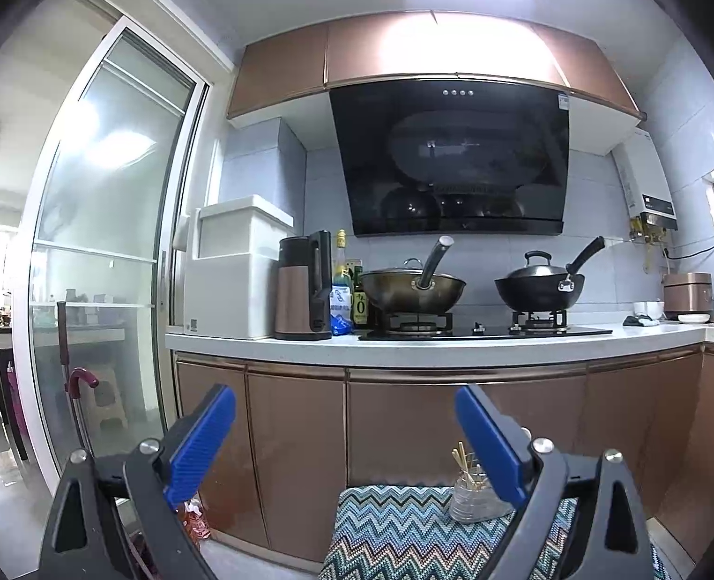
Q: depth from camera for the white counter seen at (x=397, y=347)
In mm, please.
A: 570 mm
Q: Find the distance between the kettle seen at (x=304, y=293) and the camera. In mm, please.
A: 679 mm
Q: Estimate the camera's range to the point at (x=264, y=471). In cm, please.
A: 62.6 cm
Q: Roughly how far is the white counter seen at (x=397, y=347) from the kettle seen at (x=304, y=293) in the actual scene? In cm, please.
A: 25.9 cm
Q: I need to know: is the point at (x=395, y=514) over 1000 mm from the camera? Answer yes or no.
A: no
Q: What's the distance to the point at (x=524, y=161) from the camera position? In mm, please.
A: 762 mm
